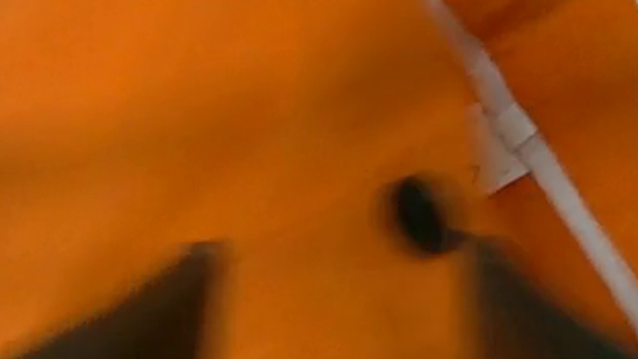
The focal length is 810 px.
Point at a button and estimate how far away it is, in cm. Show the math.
Pixel: (419, 212)
Endpoints: (398, 183), (442, 252)
Apparent span = sqrt((442 - 398)**2 + (252 - 183)**2) = 82 px
True span ~ 2.4 cm
Distance = focal length * true span / apparent span = 810 * 2.4 / 82 = 23.7 cm
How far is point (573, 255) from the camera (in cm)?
22.0
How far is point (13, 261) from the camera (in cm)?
29.2
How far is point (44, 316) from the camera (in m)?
0.29
